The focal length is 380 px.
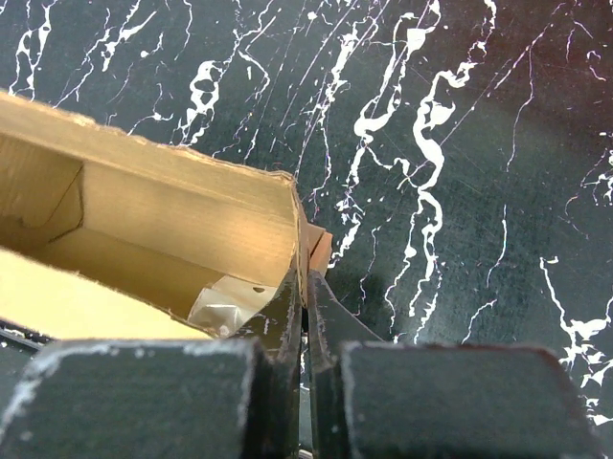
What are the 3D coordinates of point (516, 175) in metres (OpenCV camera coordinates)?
(0.134, -0.038, 0.242)

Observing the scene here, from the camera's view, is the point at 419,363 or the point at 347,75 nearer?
the point at 419,363

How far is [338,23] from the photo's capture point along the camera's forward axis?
27.9 cm

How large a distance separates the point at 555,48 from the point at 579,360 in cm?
20.5

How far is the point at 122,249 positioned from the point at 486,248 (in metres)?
0.24

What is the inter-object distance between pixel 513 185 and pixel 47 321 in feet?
0.87

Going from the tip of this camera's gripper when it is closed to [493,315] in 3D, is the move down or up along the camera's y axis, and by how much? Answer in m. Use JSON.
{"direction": "down", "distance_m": 0.030}

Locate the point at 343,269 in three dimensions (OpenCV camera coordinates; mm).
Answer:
(21, 23, 244)

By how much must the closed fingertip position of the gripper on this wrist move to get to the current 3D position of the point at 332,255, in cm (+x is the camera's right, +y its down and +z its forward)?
(1.6, -0.5, 9.7)

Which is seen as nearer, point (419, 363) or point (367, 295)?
point (419, 363)

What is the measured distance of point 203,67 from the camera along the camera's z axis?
0.941 feet

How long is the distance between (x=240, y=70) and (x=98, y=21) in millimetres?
137

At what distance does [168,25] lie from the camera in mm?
299

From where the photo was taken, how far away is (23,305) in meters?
0.16

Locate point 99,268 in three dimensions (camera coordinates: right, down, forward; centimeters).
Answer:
(-13.6, 2.2, 24.1)

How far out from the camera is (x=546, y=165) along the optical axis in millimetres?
240

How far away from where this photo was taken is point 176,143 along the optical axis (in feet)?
0.91

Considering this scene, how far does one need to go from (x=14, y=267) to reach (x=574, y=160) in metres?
0.32

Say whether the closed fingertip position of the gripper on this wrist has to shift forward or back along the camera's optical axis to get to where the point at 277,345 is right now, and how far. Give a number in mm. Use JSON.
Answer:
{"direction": "back", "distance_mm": 72}

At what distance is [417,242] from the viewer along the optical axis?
24.2cm

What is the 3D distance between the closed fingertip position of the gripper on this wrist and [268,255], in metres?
0.09

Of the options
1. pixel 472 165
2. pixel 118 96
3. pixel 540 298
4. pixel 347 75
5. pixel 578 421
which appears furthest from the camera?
pixel 118 96

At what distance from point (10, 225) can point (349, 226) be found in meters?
0.20

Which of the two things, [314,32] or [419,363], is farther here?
[314,32]

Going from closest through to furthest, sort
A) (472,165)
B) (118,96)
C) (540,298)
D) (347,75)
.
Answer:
(540,298) < (472,165) < (347,75) < (118,96)

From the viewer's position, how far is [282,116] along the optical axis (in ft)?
0.89

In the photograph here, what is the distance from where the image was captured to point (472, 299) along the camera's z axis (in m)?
0.23
